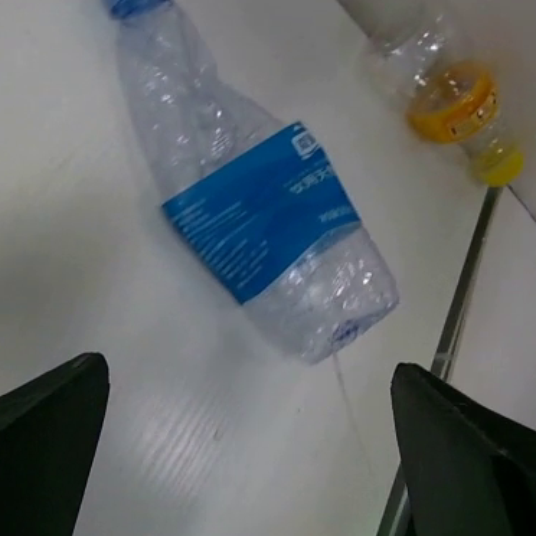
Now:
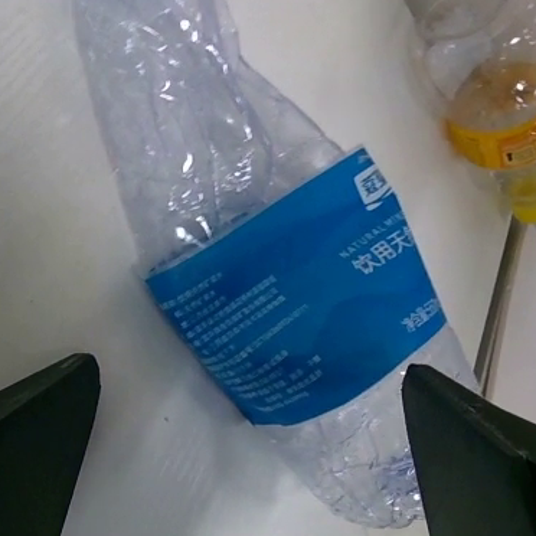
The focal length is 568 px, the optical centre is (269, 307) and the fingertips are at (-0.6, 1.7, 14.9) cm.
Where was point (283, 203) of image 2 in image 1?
[243, 157]
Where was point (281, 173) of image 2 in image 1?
[244, 141]
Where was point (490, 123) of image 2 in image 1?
[434, 108]
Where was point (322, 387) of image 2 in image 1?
[269, 260]
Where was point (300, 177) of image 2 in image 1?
[255, 142]
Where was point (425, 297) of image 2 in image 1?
[338, 204]
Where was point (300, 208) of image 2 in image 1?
[255, 159]
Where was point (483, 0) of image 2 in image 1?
[409, 19]
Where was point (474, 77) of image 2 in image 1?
[422, 77]
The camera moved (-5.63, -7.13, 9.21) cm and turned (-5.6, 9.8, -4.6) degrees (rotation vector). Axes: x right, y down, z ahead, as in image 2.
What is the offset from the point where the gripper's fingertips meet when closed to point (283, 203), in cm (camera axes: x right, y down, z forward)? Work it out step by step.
Same point in image 1: (243, 157)
Lens distortion: small
Without the rotation = (243, 157) rotated by (5.6, -9.8, 4.6) degrees = (157, 86)
Disparity in x = 157 − 283 = -126 px
Pixels from centre = 157 − 269 = -112 px
Depth = (focal length × move right − pixels from centre × move ahead) / disparity = (568 × (-5.63) − (-112) × 9.21) / (-126) = (-3197.84 − (-1031.52)) / (-126) = -2166.32 / (-126) = 17.2 cm
Right of the camera = (x − centre x) × depth / focal length = (283 − 269) × 17.2 / 568 = 0.4 cm
Down from the camera = (y − centre y) × depth / focal length = (203 − 307) × 17.2 / 568 = -3.1 cm
From the fingertips = (right, down, depth) − fingertips = (0.4, -3.1, 17.2) − (-0.6, 1.7, 14.9) = (1.0, -4.8, 2.3) cm
Would the fingertips close on that exact spot? no
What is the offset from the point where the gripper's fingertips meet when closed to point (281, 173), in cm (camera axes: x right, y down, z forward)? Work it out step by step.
Same point in image 1: (244, 141)
Lens distortion: small
Without the rotation = (244, 141) rotated by (5.6, -9.8, 4.6) degrees = (159, 69)
Disparity in x = 159 − 281 = -122 px
Pixels from centre = 159 − 269 = -110 px
Depth = (focal length × move right − pixels from centre × move ahead) / disparity = (568 × (-5.63) − (-110) × 9.21) / (-122) = (-3197.84 − (-1013.1)) / (-122) = -2184.74 / (-122) = 17.9 cm
Right of the camera = (x − centre x) × depth / focal length = (281 − 269) × 17.9 / 568 = 0.4 cm
Down from the camera = (y − centre y) × depth / focal length = (173 − 307) × 17.9 / 568 = -4.2 cm
From the fingertips = (right, down, depth) − fingertips = (0.4, -4.2, 17.9) − (-0.6, 1.7, 14.9) = (1.0, -5.9, 3.0) cm
Would the fingertips close on that exact spot? no
